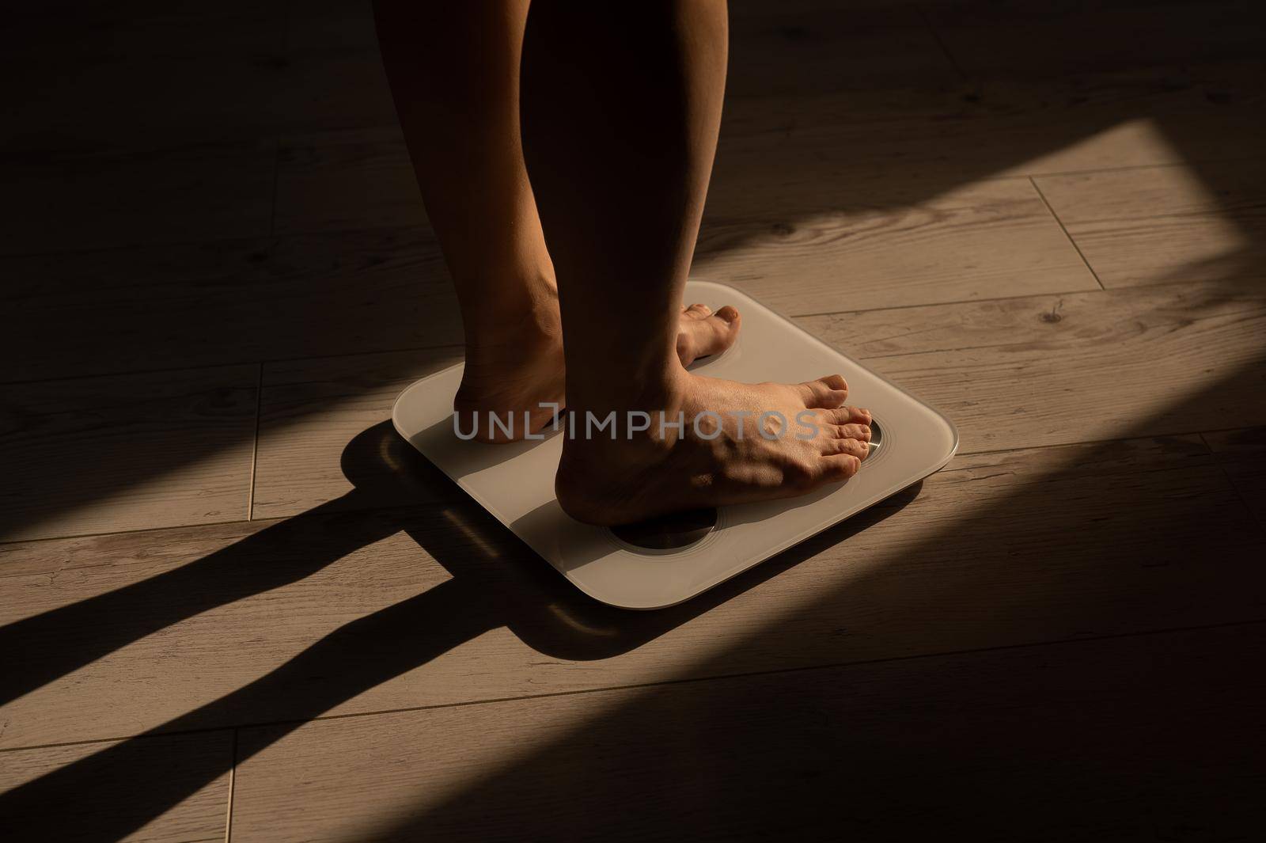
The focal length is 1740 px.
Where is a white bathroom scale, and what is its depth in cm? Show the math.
Pixel: (691, 536)
Edge pixels: (475, 498), (957, 433)
Size in pixels = sqrt((957 - 475)^2 + (498 - 433)^2) = 486 px
Actual size: about 33.0 cm
Distance from the camera = focal length * actual size / size in pixels = 1740 * 33.0 / 486 = 118.1 cm
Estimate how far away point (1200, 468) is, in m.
1.208
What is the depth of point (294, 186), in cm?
153.3
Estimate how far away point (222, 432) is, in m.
1.257
